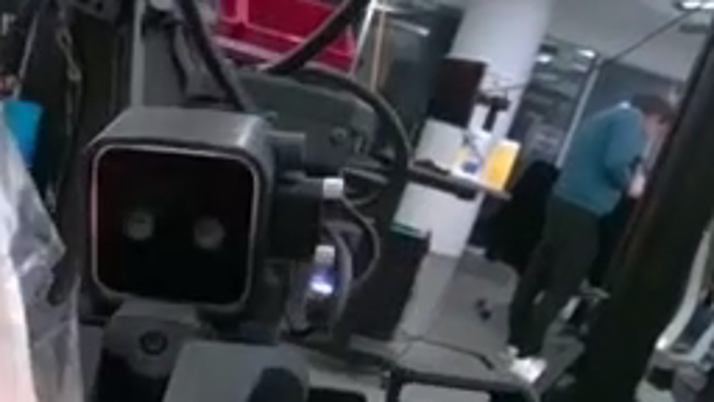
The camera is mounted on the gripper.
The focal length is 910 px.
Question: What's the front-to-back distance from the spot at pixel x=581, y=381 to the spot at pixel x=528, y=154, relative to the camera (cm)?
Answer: 406.9 centimetres.

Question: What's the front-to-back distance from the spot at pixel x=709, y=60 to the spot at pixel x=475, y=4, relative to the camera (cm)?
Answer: 459.7 centimetres.

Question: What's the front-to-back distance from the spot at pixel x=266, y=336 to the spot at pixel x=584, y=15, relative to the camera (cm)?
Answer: 500.5 centimetres.

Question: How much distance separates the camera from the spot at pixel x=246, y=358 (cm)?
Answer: 20.0 centimetres.

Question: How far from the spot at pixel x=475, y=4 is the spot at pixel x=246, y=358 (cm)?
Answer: 514.2 centimetres.

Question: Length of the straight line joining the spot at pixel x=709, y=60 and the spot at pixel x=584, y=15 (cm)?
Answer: 482.9 centimetres.

